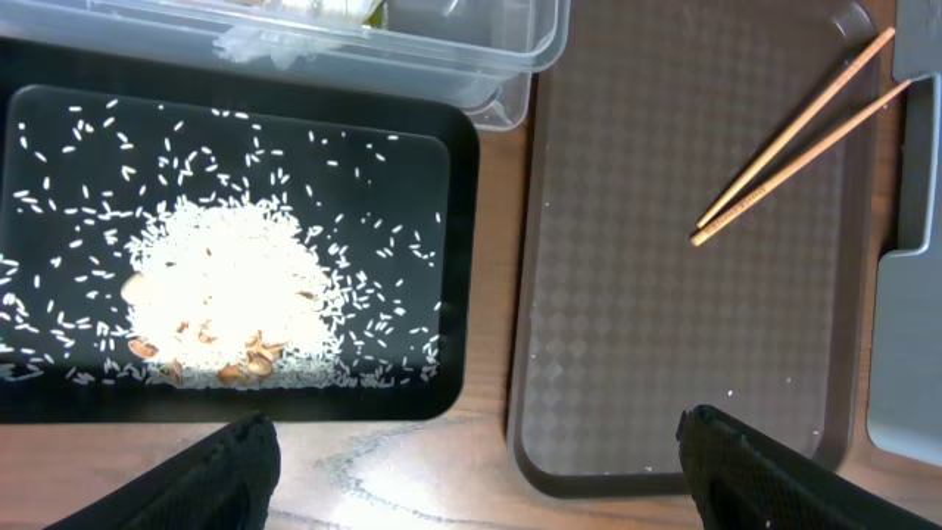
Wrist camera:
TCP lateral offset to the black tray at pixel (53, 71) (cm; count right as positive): -22.6
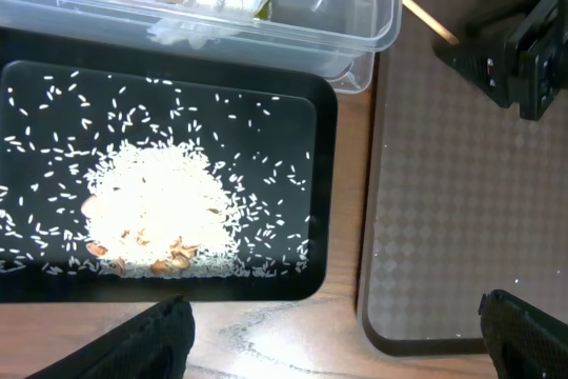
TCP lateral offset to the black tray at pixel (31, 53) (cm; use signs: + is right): -23.0
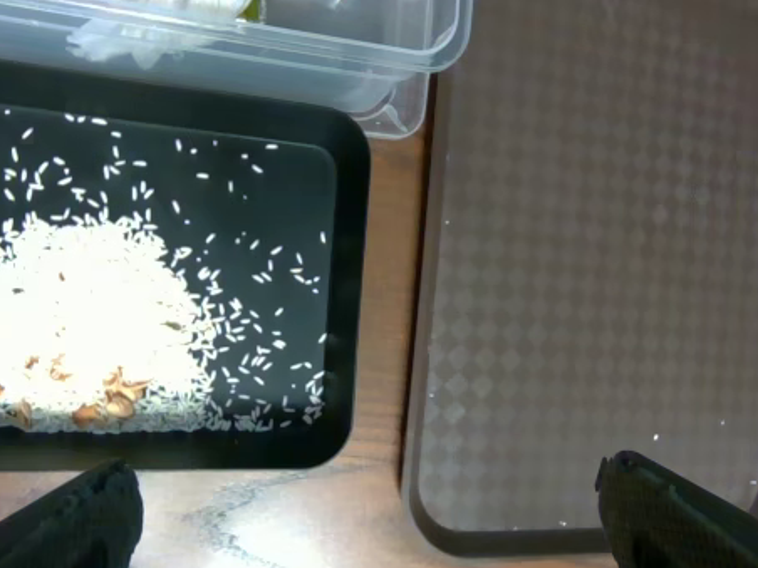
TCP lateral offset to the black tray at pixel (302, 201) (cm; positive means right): -3.6
